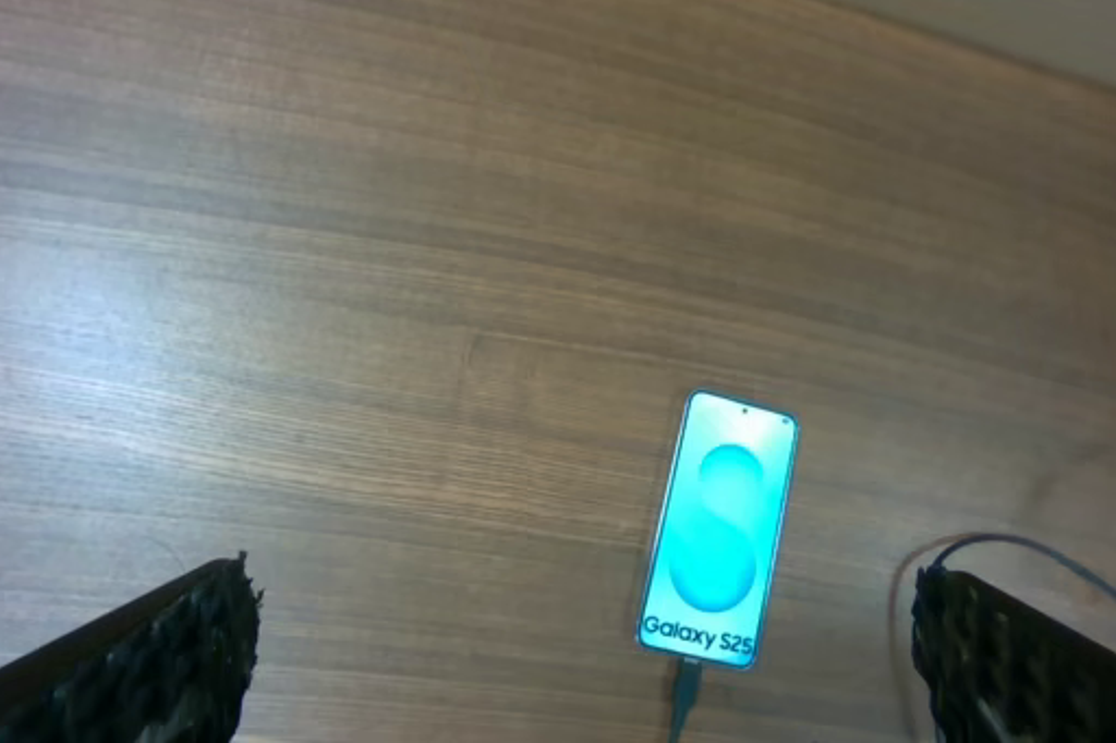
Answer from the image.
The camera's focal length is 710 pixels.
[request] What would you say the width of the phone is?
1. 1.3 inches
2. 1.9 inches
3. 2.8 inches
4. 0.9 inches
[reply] 3
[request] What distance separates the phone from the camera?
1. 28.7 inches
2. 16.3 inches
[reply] 2
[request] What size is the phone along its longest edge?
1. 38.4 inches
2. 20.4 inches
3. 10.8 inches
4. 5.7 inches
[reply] 4
